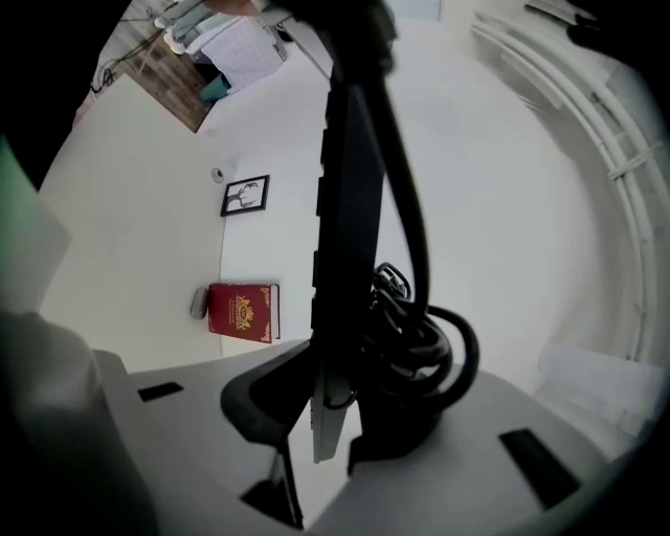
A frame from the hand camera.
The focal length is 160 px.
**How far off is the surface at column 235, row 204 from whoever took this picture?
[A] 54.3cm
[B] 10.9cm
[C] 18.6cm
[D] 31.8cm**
[A]

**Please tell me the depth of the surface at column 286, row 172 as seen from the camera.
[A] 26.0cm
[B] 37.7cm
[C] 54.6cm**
[C]

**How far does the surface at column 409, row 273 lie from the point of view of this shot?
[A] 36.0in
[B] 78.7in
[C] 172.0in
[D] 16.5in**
[D]

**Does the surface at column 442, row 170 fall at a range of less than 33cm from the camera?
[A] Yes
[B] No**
[B]

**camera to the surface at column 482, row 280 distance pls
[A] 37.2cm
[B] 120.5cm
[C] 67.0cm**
[A]

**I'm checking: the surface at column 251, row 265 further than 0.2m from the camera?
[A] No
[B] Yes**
[B]

